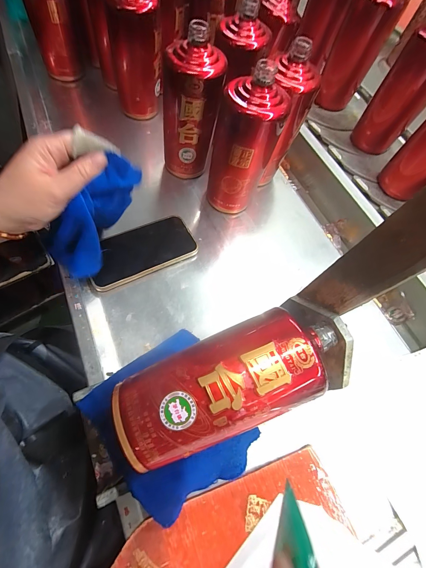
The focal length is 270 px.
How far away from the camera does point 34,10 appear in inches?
20.99

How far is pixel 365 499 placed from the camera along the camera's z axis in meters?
0.304

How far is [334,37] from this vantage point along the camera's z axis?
0.512 meters

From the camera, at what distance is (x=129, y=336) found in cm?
33.4

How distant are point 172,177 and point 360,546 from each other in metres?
0.543

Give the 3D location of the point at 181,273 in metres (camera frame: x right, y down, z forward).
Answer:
(-0.048, -0.014, 0.387)

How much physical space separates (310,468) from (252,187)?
37.0 cm

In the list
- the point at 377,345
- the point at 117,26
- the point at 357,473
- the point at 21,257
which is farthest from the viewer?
the point at 21,257

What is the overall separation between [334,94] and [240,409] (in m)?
0.628

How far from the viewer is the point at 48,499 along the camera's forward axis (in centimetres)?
26.1

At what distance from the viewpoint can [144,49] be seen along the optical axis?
42.9 cm

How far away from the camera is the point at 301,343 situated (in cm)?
21.0

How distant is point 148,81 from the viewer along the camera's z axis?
47.3 cm

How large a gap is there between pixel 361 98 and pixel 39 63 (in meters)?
0.676

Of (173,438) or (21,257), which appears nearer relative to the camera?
(173,438)

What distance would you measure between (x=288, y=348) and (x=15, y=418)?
0.975 ft

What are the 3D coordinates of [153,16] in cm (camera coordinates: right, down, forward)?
(-9.0, -39.6, 38.9)

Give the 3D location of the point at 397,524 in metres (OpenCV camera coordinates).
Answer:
(0.196, 0.257, 0.298)

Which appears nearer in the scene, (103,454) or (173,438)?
(173,438)

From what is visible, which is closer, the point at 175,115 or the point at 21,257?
the point at 175,115

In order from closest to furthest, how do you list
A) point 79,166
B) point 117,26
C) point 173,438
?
point 173,438 → point 79,166 → point 117,26

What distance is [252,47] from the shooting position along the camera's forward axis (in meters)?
0.383

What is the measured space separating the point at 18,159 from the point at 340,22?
0.594 metres
